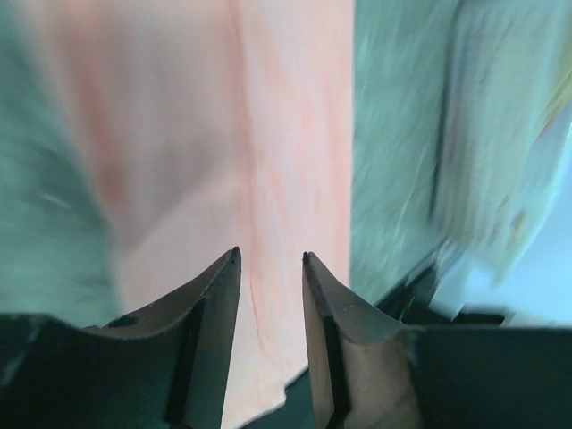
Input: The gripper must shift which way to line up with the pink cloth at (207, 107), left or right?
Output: left
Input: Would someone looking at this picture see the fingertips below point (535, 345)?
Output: no
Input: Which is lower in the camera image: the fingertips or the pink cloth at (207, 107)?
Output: the fingertips
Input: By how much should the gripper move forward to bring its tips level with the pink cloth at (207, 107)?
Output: 10.1 centimetres
